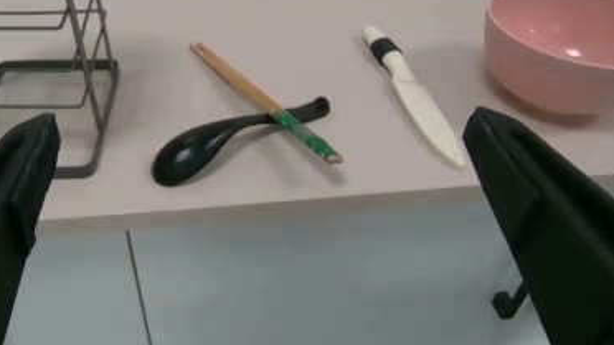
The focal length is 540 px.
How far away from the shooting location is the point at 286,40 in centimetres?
56.3

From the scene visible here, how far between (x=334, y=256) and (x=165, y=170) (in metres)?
0.163

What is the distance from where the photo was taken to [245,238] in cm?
42.3

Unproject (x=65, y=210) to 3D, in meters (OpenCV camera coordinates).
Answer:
(-0.171, 0.027, 0.366)

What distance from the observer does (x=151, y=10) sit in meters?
0.598

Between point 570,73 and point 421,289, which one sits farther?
point 421,289

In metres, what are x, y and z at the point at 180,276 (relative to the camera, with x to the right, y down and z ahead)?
(-0.105, 0.086, 0.444)

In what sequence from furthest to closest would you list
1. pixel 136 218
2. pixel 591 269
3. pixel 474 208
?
pixel 474 208
pixel 136 218
pixel 591 269

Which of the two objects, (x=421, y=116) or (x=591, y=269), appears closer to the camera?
(x=591, y=269)

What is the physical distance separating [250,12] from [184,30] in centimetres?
8.4

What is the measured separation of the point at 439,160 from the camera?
0.438 m

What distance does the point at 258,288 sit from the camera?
0.477 m

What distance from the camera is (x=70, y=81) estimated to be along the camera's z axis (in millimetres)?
476

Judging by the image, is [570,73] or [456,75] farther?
[456,75]

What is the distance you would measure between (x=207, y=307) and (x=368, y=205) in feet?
0.598

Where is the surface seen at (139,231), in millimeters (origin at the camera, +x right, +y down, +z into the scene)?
(-126, 45, 396)

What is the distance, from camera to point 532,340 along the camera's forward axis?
0.754 metres

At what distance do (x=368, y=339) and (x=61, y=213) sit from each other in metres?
0.352

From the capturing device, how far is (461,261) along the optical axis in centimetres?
50.8

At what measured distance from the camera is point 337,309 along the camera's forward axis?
52.8cm

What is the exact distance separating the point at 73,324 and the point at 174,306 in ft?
0.309

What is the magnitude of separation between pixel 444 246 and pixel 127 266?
10.50 inches

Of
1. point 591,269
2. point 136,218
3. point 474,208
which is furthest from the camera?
point 474,208
